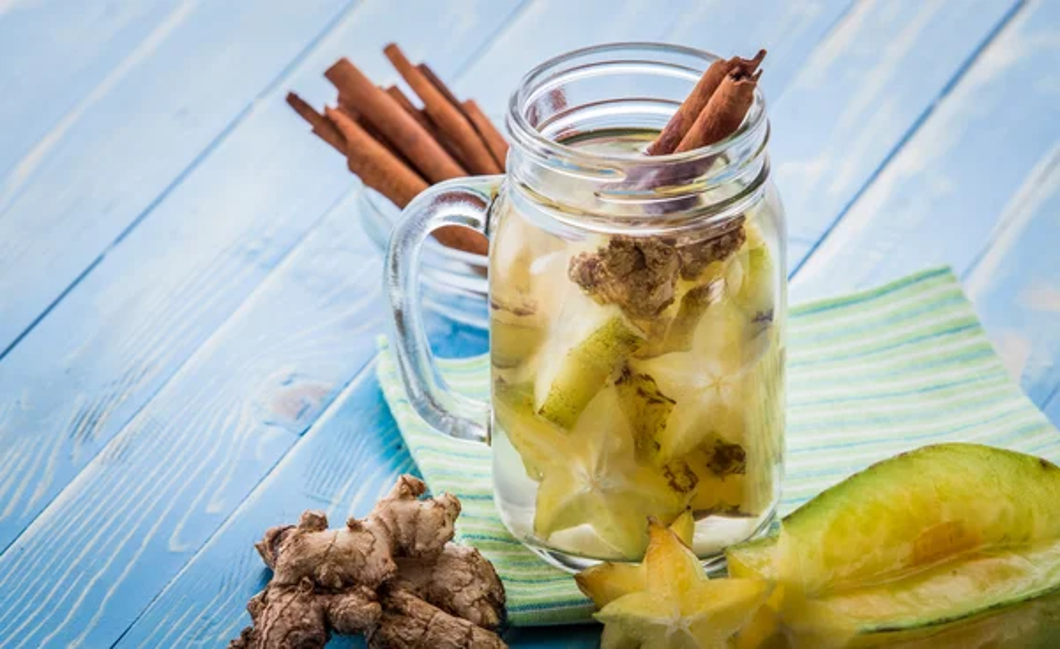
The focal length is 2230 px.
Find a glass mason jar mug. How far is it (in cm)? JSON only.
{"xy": [617, 313], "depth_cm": 54.9}
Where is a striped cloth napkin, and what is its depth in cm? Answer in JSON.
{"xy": [829, 434], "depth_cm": 65.3}
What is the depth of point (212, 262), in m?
0.750
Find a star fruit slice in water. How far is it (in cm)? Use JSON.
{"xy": [603, 485], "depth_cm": 56.8}
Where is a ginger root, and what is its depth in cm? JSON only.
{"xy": [649, 267], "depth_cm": 54.5}
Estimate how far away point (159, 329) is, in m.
0.717
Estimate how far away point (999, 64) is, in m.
0.831
